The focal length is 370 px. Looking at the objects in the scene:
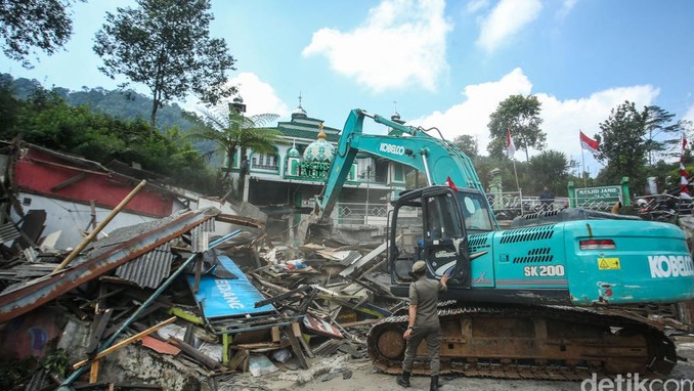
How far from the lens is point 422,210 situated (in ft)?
19.1

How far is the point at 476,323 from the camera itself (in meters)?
5.39

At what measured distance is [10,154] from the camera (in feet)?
31.3

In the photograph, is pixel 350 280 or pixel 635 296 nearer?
pixel 635 296

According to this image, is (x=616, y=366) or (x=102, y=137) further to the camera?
(x=102, y=137)

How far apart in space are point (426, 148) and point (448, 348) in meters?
3.93

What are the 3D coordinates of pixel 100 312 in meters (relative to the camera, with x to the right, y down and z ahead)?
(-3.82, 1.82, 5.67)

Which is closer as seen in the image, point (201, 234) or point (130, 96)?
point (201, 234)

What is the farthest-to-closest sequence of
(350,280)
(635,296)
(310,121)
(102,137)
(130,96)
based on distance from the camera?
(310,121), (130,96), (102,137), (350,280), (635,296)

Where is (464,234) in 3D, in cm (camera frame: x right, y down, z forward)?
(168, 57, 525)

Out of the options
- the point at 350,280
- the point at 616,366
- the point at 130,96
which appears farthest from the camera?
the point at 130,96

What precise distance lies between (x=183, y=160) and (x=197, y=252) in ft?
35.6

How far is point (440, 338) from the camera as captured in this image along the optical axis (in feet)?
16.4

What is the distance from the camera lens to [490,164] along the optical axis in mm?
36541

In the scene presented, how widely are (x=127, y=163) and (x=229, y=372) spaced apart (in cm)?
1131

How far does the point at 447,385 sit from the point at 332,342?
236cm

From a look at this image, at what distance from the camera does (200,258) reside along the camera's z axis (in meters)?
6.83

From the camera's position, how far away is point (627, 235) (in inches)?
167

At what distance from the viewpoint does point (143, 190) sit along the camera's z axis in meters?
12.4

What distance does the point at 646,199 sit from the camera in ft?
48.2

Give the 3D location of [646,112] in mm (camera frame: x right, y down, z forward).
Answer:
(23855, -6643, 29161)

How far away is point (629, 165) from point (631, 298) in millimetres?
29399

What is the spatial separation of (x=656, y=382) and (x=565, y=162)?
30.3 metres
